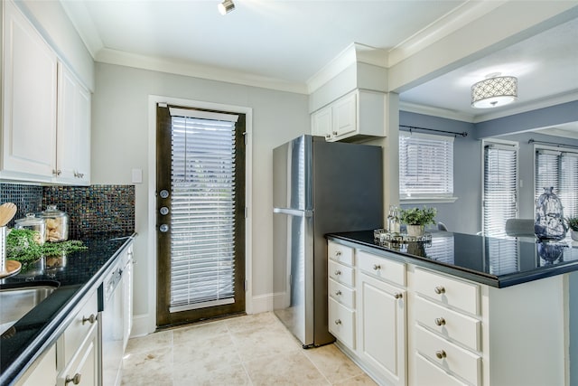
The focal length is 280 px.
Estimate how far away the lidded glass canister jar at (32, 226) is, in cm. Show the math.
Endpoints: (15, 220), (45, 240)
Physical size ≈ 21.7 cm
Apparent size = √((45 - 15)² + (240 - 220)²) = 36 px
Depth = focal length · physical size / apparent size = 280 · 21.7 / 36 = 168.8 cm
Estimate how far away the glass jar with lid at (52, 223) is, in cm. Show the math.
Endpoints: (53, 204), (53, 242)
Physical size ≈ 25.6 cm
Apparent size = 242 - 204 = 38 px
Depth = focal length · physical size / apparent size = 280 · 25.6 / 38 = 188.6 cm
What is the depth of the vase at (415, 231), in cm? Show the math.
Endpoints: (406, 230), (424, 231)
Physical size ≈ 12.2 cm
Apparent size = √((424 - 406)² + (231 - 230)²) = 18 px
Depth = focal length · physical size / apparent size = 280 · 12.2 / 18 = 189.8 cm
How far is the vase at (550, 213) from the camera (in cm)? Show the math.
Endpoints: (549, 186), (551, 240)
Physical size ≈ 35.2 cm
Apparent size = √((551 - 549)² + (240 - 186)²) = 54 px
Depth = focal length · physical size / apparent size = 280 · 35.2 / 54 = 182.5 cm
